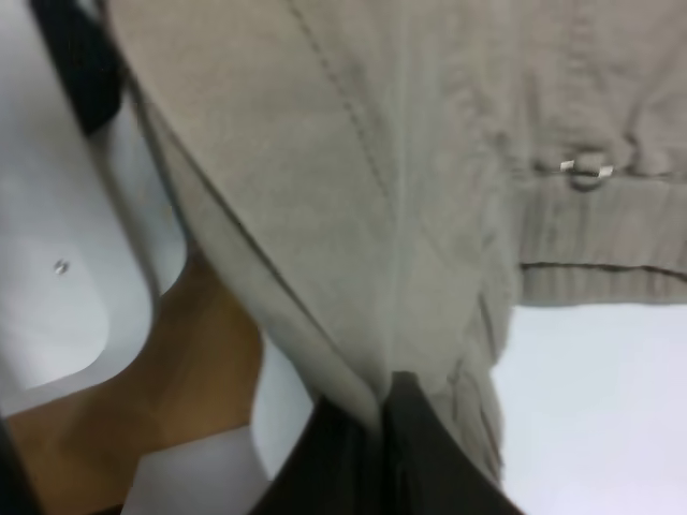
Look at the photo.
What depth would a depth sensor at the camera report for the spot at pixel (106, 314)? ~28.8 cm.
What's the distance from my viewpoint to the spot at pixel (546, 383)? ~34.6 cm.
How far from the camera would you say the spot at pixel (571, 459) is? ~36.1 cm.
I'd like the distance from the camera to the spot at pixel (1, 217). ~27.3 cm.
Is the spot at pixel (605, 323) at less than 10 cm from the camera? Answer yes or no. No.
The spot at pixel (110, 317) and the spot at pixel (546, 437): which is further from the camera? The spot at pixel (546, 437).
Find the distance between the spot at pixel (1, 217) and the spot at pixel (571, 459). ~30.8 cm.
